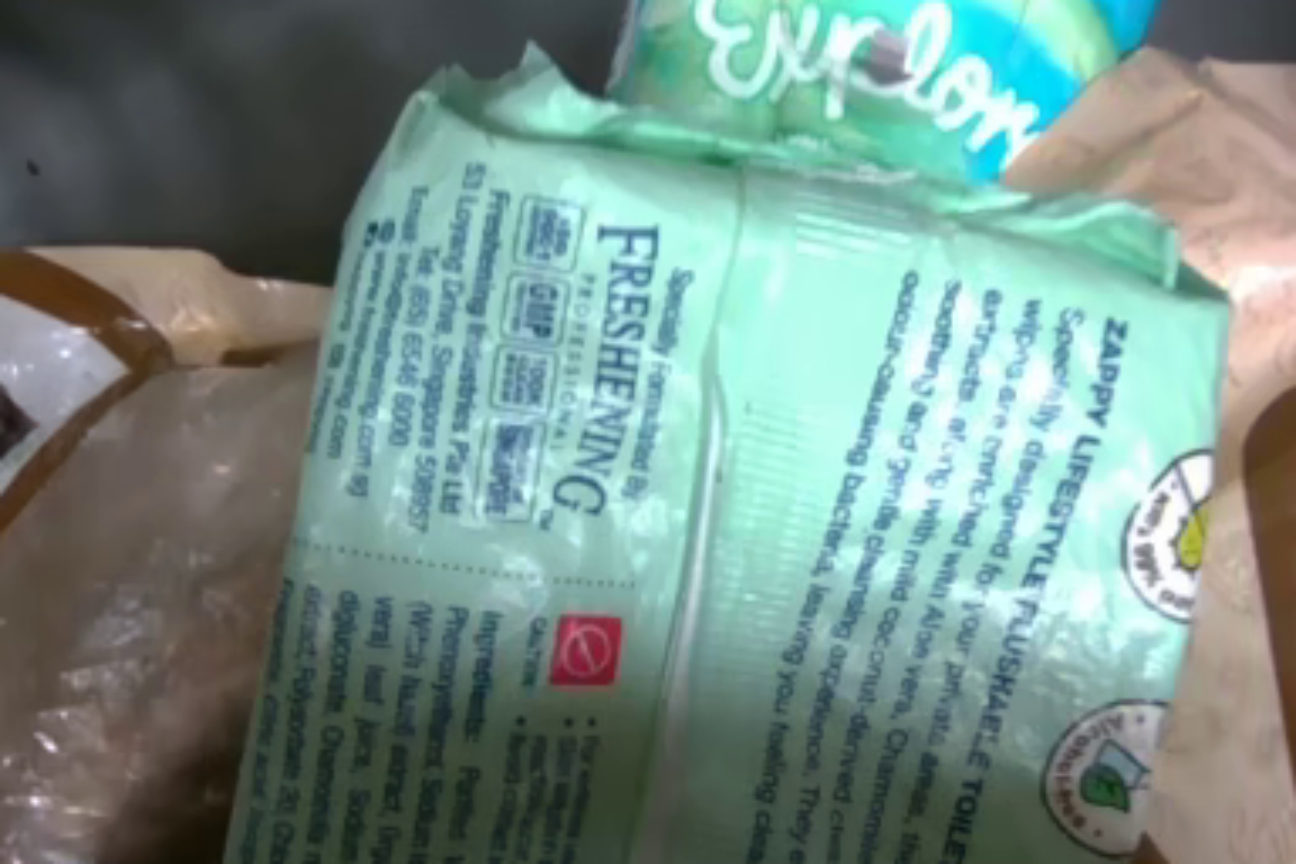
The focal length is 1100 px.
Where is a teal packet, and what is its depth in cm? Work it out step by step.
Location: (727, 646)
Endpoints: (283, 588), (1148, 755)
Apparent size = sqrt((1148 - 283)^2 + (755 - 588)^2) = 881 px
True size: about 6.4 cm
Distance = focal length * true size / apparent size = 1100 * 6.4 / 881 = 8.0 cm
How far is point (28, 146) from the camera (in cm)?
13.8
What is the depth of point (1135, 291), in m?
0.078
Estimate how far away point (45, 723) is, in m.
0.099
